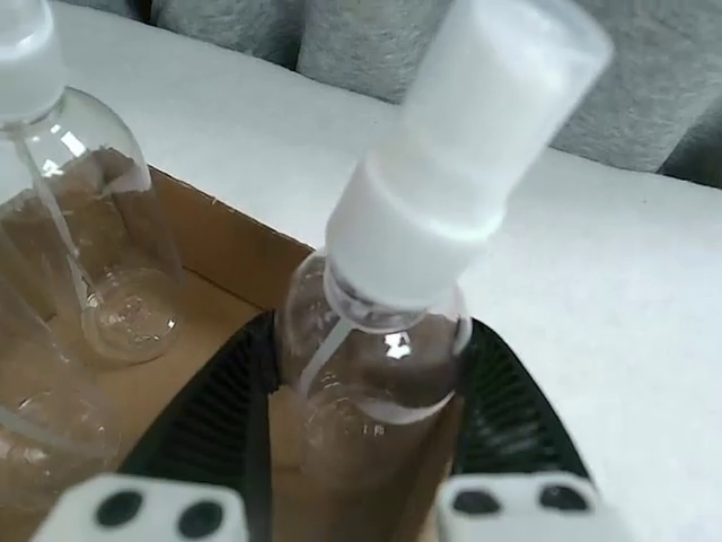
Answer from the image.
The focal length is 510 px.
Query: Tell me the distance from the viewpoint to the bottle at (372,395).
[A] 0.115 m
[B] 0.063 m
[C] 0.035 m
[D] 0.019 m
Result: A
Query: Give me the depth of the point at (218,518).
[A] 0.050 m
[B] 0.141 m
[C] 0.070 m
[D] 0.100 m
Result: C
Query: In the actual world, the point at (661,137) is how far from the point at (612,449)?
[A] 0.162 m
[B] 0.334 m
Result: A
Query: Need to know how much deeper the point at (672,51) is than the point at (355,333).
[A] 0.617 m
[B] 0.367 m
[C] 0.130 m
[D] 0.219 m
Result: C
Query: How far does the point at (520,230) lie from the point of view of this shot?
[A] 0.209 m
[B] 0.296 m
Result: A
